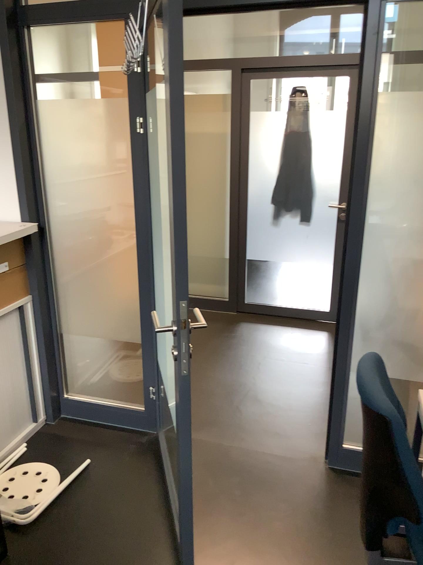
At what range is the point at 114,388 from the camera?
305 centimetres

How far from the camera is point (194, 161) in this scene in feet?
13.6

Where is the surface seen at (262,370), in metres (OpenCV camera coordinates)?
(0.36, 0.66, 3.27)

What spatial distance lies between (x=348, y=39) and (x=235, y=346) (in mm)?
2410

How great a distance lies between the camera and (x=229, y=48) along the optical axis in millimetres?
3729

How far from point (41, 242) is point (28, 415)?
0.94 meters

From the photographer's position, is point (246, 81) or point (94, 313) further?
point (246, 81)

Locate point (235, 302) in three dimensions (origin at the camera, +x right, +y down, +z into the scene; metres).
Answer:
(0.23, 0.24, 4.30)

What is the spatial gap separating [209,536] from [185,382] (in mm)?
866

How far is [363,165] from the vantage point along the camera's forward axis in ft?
6.28

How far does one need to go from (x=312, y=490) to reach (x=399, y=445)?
1.10 meters

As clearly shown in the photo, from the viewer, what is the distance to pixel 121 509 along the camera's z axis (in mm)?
2059

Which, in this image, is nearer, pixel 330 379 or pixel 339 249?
pixel 339 249

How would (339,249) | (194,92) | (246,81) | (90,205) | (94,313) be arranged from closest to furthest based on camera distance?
1. (339,249)
2. (90,205)
3. (94,313)
4. (246,81)
5. (194,92)

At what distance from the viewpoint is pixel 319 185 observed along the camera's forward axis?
12.6 feet

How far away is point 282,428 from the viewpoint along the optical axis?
8.63 ft

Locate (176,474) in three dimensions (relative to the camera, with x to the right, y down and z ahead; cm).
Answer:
(-12, 69, 162)

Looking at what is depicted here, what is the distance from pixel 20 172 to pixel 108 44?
2074mm

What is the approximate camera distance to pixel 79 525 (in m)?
1.99

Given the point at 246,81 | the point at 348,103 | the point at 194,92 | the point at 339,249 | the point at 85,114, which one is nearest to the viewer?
the point at 348,103

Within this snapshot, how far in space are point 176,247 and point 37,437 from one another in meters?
1.74

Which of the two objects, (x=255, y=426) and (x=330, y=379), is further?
(x=255, y=426)

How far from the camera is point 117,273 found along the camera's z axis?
2.44 metres
